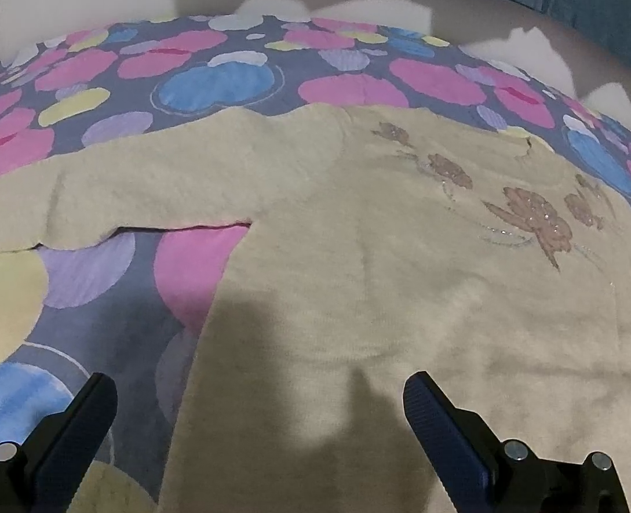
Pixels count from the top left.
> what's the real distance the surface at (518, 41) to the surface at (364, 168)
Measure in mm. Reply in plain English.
That's roughly 729 millimeters.
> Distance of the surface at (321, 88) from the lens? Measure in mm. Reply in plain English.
Maybe 381 millimeters.
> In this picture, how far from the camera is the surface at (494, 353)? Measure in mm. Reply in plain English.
Roughly 166 millimeters.
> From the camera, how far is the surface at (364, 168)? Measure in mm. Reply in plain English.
Close to 270 millimeters.
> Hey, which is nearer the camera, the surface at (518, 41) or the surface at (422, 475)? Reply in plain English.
The surface at (422, 475), it seems.
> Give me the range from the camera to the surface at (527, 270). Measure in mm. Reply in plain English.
About 215 millimeters.
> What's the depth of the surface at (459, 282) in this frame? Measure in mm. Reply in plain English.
197 millimeters.
